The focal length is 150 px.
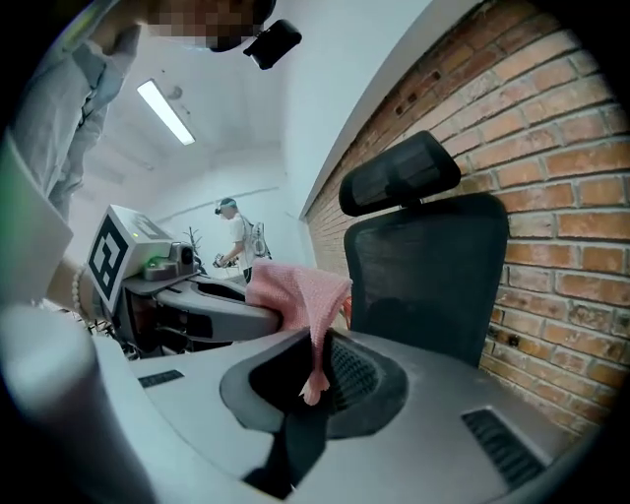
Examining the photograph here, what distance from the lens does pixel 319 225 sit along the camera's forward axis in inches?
73.75

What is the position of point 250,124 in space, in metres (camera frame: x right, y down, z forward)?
(-1.124, -2.096, 1.884)

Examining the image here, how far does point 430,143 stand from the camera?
24.5 cm

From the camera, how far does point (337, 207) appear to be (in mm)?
1199

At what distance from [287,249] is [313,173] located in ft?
5.696

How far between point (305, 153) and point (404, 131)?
0.983 meters

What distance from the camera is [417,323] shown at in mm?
361

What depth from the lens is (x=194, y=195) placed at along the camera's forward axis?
2.200 metres

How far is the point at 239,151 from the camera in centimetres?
236.6

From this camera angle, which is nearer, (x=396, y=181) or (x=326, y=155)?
(x=396, y=181)

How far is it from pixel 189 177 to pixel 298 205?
2.294 meters

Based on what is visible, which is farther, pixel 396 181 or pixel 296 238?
pixel 296 238

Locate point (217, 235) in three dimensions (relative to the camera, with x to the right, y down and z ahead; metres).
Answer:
(-1.816, -0.280, 2.353)

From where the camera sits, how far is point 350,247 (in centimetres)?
60.2

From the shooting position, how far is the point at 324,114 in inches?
25.96

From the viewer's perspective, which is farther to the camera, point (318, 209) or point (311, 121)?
point (318, 209)

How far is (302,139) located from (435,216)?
1.314m

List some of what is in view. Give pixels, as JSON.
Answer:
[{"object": "cloth", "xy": [300, 289]}, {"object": "person", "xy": [235, 236]}]
